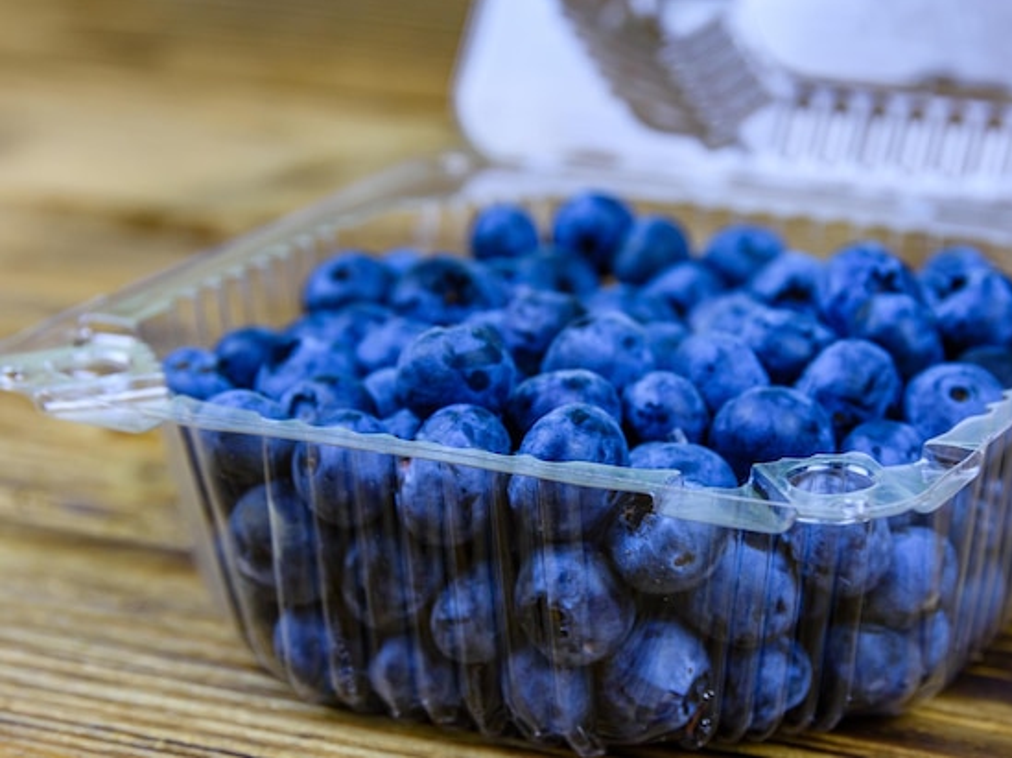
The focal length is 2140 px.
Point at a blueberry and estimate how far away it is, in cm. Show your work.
Pixel: (566, 498)
Opposite edges: (539, 539), (594, 406)
Size in pixels = √((594 − 539)² + (539 − 406)²) = 144 px
True size ≈ 1.6 cm
Distance = focal length × true size ÷ size in pixels = 2140 × 1.6 ÷ 144 = 23.8 cm
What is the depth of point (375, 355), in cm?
27.8
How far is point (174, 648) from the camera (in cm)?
28.1
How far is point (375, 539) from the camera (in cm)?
24.8
